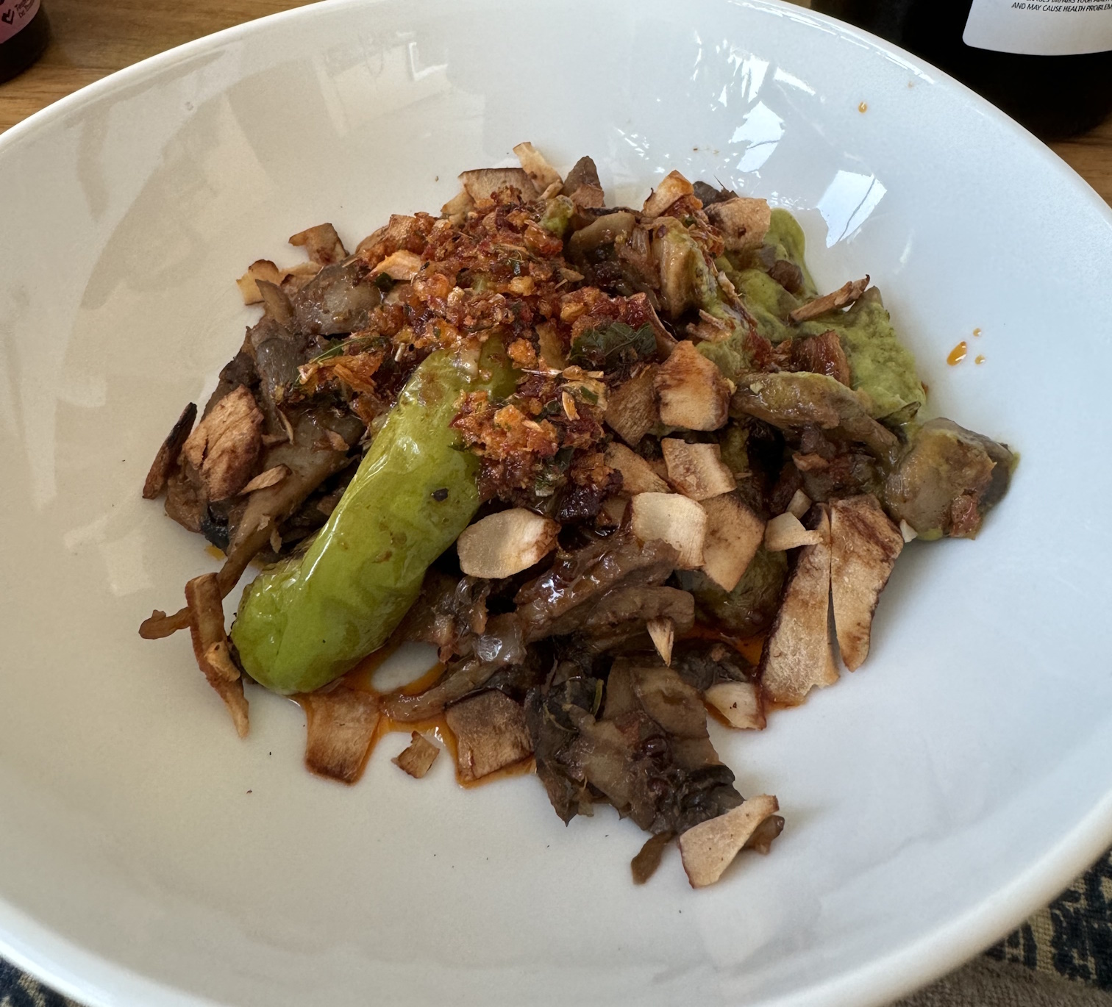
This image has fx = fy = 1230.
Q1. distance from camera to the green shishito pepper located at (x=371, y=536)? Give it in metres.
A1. 0.186

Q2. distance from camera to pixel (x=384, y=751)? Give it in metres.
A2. 0.193

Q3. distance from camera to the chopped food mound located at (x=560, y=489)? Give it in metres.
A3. 0.190

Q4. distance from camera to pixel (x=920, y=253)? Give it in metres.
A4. 0.224

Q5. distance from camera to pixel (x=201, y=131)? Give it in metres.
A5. 0.236

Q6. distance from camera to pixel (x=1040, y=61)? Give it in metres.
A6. 0.230

